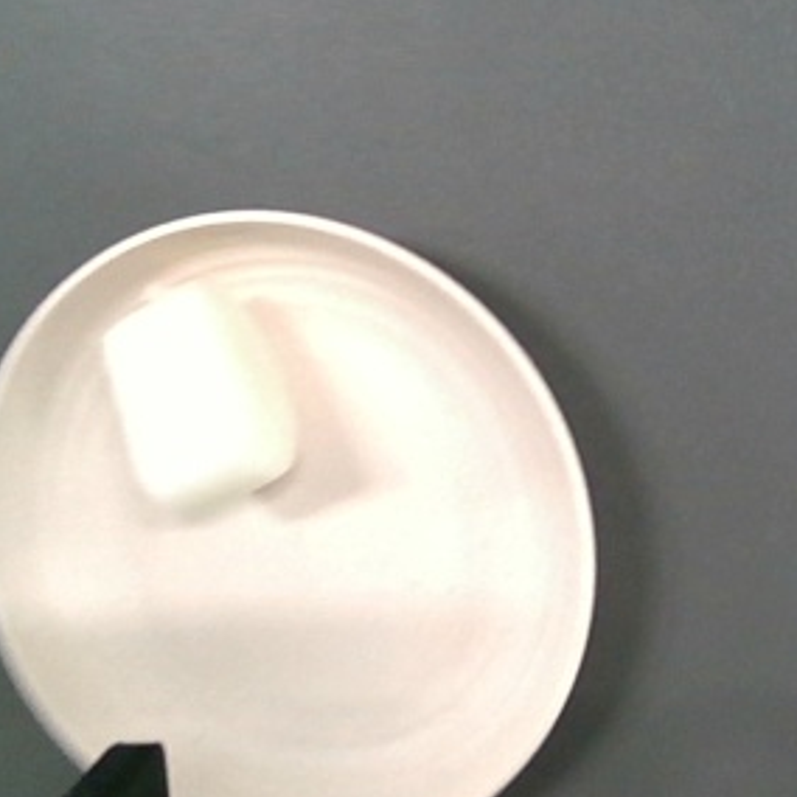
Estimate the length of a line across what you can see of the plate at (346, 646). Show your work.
Physical size: about 19.5 cm
Opposite edges: (13, 346), (555, 721)
Size in the image = sqrt((555 - 13)^2 + (721 - 346)^2) = 659 px
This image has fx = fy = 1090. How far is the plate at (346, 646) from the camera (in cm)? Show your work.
Depth = focal length * physical size / size in the image = 1090 * 19.5 / 659 = 32.3 cm
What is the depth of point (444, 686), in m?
0.330
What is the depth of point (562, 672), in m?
0.306
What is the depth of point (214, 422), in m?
0.295
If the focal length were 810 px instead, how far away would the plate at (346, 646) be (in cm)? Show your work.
Depth = focal length * physical size / size in the image = 810 * 19.5 / 659 = 24.0 cm
